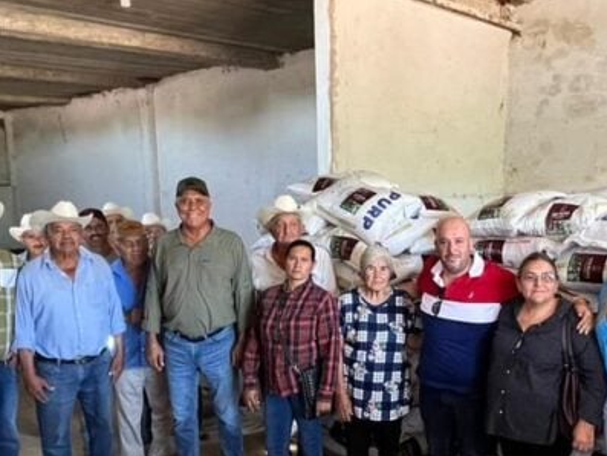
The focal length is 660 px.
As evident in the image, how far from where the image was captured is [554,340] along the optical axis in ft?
7.75

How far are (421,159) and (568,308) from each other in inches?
101

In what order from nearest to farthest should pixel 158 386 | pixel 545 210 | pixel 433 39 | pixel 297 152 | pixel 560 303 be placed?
pixel 560 303 < pixel 545 210 < pixel 158 386 < pixel 433 39 < pixel 297 152

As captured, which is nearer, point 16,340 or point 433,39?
point 16,340

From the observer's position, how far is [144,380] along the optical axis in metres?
3.71

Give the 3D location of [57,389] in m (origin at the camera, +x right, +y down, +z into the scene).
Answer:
(-1.15, 0.78, 3.27)

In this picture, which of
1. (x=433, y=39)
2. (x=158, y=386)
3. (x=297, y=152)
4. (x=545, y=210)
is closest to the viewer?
(x=545, y=210)

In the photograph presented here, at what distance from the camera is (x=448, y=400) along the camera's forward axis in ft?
8.96

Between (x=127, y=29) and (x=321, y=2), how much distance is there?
8.70 ft

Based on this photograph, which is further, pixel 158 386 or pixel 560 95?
pixel 560 95

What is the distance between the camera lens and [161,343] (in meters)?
3.49

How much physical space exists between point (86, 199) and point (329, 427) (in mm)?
8328

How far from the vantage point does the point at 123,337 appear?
3.50 metres

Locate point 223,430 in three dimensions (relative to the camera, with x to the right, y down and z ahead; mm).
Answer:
(-395, 1056, 3411)

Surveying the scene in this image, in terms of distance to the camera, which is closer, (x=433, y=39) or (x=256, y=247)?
(x=256, y=247)

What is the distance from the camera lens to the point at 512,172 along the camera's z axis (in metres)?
5.37

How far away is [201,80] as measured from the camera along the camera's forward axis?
8.59 metres

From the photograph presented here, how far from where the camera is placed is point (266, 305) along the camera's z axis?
3154 mm

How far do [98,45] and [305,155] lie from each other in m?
2.19

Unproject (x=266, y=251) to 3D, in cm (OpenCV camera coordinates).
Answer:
(-18, 14, 370)

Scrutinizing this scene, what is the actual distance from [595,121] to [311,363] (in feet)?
10.2

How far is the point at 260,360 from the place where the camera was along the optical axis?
10.5 ft

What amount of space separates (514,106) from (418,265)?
269 centimetres
